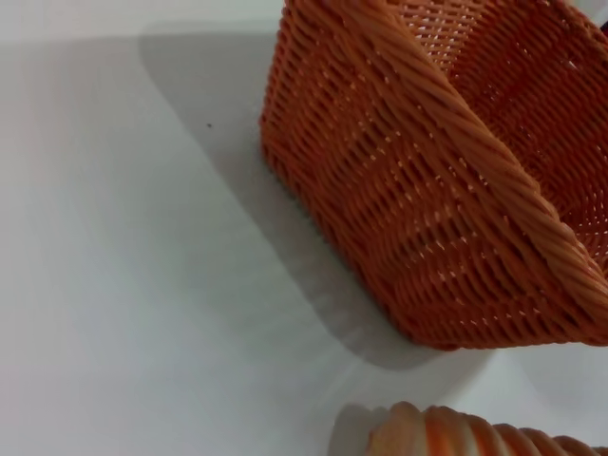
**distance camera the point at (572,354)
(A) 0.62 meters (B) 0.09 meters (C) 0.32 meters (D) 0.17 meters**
(C) 0.32 meters

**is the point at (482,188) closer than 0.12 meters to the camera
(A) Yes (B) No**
(B) No

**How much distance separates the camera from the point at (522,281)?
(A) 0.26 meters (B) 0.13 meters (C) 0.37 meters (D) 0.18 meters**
(D) 0.18 meters

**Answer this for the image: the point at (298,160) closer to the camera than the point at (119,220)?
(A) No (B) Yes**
(A) No

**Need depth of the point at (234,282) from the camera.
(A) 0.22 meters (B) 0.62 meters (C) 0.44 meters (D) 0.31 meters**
(A) 0.22 meters

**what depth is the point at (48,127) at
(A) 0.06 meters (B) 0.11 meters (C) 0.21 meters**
(C) 0.21 meters

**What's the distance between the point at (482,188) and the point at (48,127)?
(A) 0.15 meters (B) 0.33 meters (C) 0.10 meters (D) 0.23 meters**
(A) 0.15 meters

